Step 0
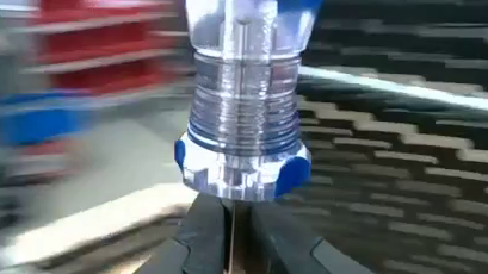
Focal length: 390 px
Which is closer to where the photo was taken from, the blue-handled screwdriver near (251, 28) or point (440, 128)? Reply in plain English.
Of the blue-handled screwdriver near (251, 28) and point (440, 128), the one in front from the camera's view is the blue-handled screwdriver near (251, 28).
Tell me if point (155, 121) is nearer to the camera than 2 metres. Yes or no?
no
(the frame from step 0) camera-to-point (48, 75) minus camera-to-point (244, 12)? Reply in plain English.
From the viewpoint, point (48, 75) is farther than point (244, 12) by approximately 2.95 metres.
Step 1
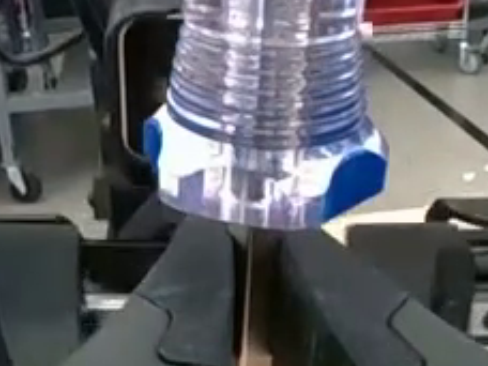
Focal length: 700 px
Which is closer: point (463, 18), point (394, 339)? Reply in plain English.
Of point (463, 18) and point (394, 339), the one in front from the camera's view is point (394, 339).
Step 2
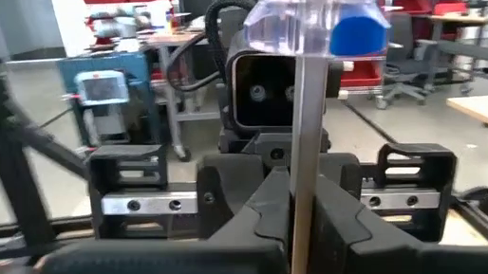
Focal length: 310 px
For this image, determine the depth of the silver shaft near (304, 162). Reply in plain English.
The silver shaft near (304, 162) lies at roughly 0.08 metres from the camera.
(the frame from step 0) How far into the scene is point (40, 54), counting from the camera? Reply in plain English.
From where the picture was taken, point (40, 54) is about 2.93 metres away.
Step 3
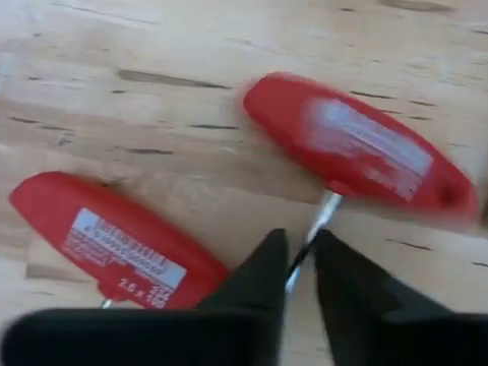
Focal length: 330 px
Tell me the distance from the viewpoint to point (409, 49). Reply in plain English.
Point (409, 49) appears at a camera distance of 0.09 metres.
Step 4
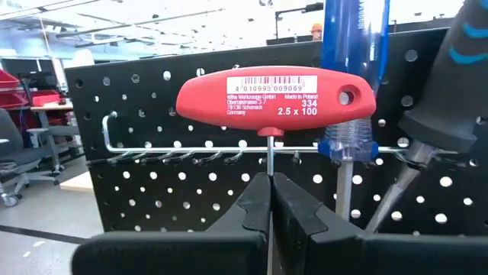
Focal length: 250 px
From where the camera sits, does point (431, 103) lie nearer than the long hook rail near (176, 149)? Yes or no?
yes
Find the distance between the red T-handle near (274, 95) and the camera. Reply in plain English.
In this image, the depth of the red T-handle near (274, 95) is roughly 0.09 metres.
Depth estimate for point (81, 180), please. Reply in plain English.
The estimated depth of point (81, 180) from the camera is 1.14 metres.
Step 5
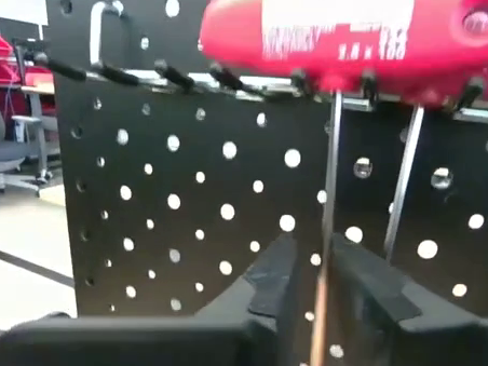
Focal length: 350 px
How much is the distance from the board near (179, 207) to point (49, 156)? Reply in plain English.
The 3D distance between the board near (179, 207) and point (49, 156) comes to 4.12 metres.
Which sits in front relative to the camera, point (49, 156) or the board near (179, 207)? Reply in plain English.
Checking point (49, 156) against the board near (179, 207), the one with less depth is the board near (179, 207).
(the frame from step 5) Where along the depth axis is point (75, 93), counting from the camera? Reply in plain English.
Point (75, 93) lies at roughly 0.16 metres from the camera.
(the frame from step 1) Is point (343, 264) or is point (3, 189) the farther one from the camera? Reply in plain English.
Of point (343, 264) and point (3, 189), the more distant from the viewpoint is point (3, 189).
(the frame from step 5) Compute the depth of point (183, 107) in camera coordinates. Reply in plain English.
From where the picture was taken, point (183, 107) is about 0.14 metres away.
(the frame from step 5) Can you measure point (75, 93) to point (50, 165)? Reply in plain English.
Going straight from point (75, 93) to point (50, 165) covers 4.09 metres.
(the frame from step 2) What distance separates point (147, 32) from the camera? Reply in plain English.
The estimated depth of point (147, 32) from the camera is 2.19 metres.
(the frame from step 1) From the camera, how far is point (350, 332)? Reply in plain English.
The z-distance from the camera to point (350, 332) is 0.07 metres.
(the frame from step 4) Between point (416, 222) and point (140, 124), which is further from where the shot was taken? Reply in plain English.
Comparing point (140, 124) with point (416, 222), the object at greater depth is point (140, 124).
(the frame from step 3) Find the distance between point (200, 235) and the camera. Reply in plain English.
From the lens, point (200, 235) is about 0.10 metres away.
